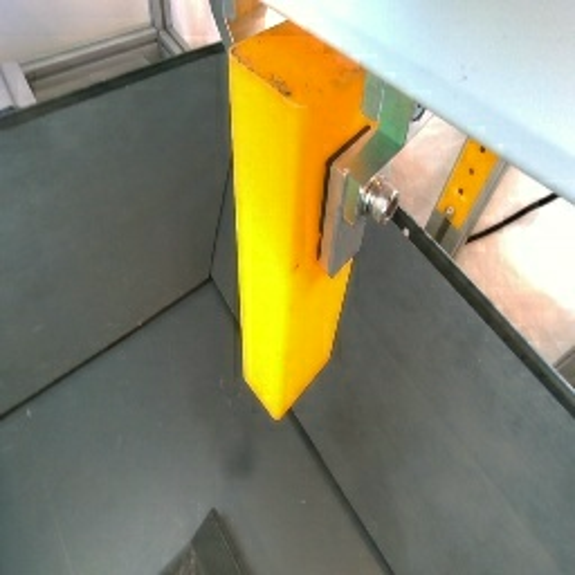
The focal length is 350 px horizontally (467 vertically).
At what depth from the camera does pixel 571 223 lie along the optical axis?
0.362 m

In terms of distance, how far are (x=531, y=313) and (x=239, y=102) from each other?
40.2 centimetres

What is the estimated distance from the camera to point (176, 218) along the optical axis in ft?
1.525

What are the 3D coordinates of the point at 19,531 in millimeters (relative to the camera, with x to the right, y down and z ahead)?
(-259, 179, 346)

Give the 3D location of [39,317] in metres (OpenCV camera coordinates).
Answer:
(-0.275, 0.024, 0.397)

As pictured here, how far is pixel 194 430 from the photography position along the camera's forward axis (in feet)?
1.335

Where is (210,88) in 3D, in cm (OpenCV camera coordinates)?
(-9.4, -20.0, 46.3)

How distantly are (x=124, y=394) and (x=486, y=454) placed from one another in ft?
1.273

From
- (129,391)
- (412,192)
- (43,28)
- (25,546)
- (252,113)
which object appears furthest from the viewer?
(43,28)

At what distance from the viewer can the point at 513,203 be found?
39.2cm

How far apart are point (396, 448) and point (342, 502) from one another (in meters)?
0.079

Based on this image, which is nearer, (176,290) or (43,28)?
(176,290)

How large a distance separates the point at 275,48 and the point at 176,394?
37.2 centimetres

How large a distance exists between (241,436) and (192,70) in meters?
0.349

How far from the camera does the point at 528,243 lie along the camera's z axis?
385mm

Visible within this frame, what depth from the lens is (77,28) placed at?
793 mm

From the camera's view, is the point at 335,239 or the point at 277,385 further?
the point at 277,385

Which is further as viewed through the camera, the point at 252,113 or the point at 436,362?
the point at 436,362

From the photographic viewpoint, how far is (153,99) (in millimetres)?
432

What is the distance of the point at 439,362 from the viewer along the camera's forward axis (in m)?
0.344

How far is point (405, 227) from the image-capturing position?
1.248 feet

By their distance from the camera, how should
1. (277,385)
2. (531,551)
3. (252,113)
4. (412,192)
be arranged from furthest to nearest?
(412,192) > (531,551) > (277,385) > (252,113)

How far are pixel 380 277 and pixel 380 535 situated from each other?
7.89 inches
